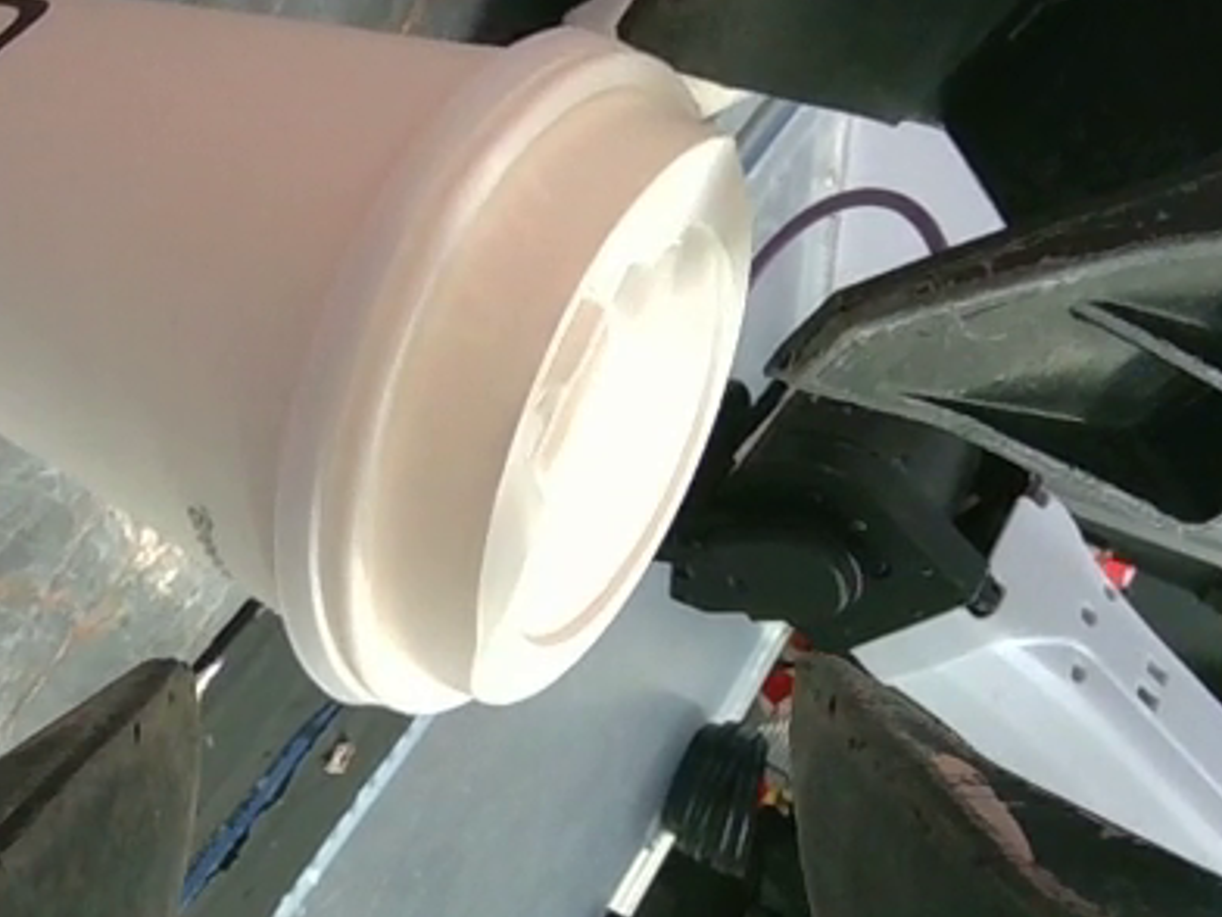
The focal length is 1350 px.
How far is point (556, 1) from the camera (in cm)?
37.4
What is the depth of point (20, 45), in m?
0.179
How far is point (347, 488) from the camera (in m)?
0.139
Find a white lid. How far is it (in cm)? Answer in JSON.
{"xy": [506, 416], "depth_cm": 13.7}
